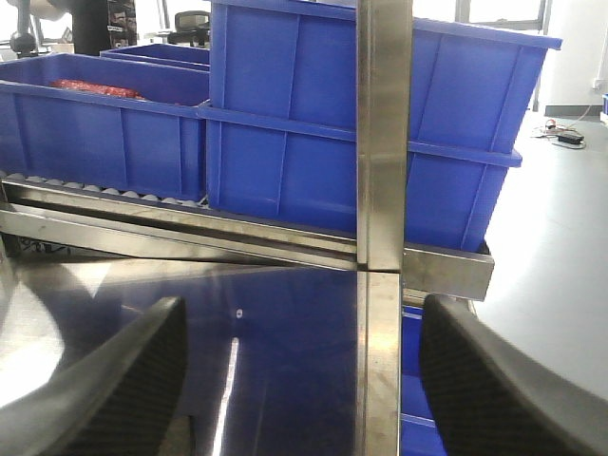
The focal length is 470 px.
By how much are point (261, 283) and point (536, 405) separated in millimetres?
590

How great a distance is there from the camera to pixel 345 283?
0.643 meters

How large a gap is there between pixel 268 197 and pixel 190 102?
1.435 feet

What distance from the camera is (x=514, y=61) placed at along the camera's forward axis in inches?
24.40

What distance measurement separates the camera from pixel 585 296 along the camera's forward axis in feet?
6.232

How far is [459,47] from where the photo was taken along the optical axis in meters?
0.617

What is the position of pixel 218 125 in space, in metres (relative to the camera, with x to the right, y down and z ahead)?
(-0.131, -0.133, 0.721)

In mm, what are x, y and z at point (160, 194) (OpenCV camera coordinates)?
(-255, -33, 840)

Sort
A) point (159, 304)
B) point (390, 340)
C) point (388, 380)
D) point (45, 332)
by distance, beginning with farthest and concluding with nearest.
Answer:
point (45, 332) → point (390, 340) → point (388, 380) → point (159, 304)

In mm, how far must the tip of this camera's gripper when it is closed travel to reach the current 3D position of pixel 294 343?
425

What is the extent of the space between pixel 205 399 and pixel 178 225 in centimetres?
36.8

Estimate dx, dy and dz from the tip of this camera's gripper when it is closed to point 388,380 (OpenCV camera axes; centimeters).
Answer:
(8.3, 13.5, 34.6)

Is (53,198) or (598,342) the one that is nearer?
(53,198)

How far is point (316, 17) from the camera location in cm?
63.0

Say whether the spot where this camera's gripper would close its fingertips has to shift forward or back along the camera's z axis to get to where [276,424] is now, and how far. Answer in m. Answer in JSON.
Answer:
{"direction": "forward", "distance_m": 0.306}

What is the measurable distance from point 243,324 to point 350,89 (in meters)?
0.350

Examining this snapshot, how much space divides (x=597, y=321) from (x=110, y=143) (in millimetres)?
1781

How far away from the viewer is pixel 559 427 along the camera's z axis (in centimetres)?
6.5

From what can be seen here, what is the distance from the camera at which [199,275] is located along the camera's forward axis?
67.6cm

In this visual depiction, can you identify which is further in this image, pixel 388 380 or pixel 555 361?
pixel 555 361

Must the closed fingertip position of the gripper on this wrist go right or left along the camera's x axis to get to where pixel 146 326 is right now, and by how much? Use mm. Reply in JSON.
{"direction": "left", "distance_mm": 33}

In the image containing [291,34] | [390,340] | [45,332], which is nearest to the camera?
[390,340]

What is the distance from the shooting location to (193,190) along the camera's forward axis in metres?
0.826

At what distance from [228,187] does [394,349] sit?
388 millimetres

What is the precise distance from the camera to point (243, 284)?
65.0 cm

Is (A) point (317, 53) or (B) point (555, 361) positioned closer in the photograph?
(A) point (317, 53)

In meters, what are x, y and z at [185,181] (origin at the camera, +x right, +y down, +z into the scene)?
(-0.205, -0.054, 0.819)
